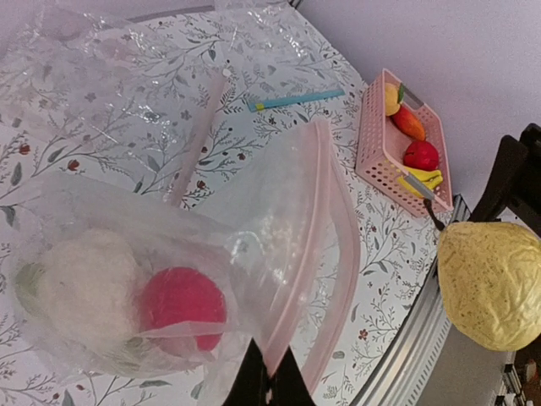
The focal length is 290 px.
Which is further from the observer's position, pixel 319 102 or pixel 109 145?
pixel 319 102

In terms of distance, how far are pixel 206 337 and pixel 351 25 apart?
0.78 meters

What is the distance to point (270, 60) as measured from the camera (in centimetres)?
52.6

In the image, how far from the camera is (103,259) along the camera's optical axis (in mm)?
221

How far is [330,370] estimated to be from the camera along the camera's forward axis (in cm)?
33.8

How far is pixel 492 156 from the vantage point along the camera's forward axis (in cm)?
58.5

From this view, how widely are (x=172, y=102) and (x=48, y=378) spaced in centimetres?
38.4

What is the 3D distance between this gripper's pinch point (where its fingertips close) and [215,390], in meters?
0.24

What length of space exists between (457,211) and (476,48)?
422mm

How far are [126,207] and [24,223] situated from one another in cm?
12.7

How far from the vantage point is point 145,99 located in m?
0.37

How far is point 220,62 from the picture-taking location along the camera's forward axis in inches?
18.22

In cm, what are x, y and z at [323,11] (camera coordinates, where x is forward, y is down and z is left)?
(68.6, -53.0, -15.6)

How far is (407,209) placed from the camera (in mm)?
530

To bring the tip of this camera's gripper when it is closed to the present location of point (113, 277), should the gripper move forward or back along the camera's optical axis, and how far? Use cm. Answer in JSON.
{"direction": "forward", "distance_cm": 12.2}

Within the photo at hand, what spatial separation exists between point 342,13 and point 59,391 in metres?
0.94

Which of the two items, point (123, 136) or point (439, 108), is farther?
point (439, 108)

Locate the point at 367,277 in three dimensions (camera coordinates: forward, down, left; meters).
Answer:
(0.426, 0.124, -0.157)

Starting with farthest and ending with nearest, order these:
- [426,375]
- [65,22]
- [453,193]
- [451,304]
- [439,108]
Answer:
[453,193], [439,108], [426,375], [65,22], [451,304]

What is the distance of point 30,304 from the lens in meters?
0.20

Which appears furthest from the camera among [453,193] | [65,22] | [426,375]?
[453,193]

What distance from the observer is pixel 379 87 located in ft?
1.82

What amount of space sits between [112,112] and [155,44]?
164mm

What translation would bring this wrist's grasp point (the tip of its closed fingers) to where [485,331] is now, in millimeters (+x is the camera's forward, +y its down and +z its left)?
(11, 14, -108)

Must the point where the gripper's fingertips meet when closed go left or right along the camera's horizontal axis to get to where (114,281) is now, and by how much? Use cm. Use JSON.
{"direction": "left", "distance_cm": 13.0}

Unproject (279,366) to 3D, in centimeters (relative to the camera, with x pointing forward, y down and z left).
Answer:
(7.2, 4.7, -0.3)

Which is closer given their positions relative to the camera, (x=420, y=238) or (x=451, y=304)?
(x=451, y=304)
